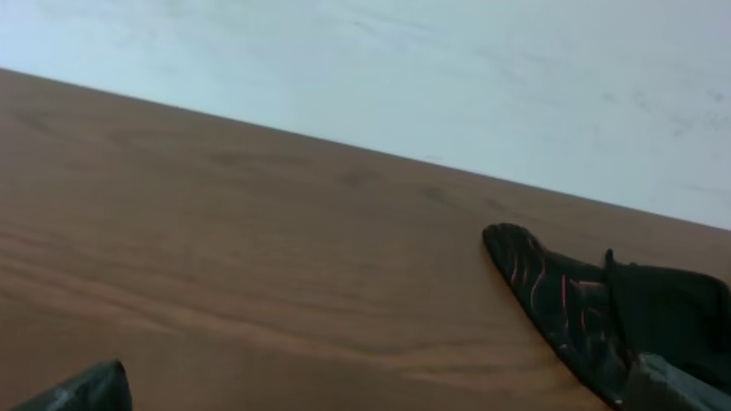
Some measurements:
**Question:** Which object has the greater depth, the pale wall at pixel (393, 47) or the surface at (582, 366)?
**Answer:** The pale wall at pixel (393, 47) is further.

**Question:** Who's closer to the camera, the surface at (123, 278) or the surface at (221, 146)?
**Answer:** The surface at (123, 278) is closest.

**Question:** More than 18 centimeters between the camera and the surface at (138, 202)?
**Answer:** Yes

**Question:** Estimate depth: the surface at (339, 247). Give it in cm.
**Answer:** Approximately 43.2 centimeters.

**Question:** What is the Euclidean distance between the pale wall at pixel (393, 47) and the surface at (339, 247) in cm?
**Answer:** Straight line: 25.2 centimeters.

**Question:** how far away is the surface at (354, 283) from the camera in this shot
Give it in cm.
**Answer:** It's about 39.7 centimeters away.

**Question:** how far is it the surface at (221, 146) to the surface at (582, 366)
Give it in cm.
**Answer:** About 40.5 centimeters.

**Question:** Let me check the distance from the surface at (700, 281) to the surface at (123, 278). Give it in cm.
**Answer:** That's roughly 48.0 centimeters.

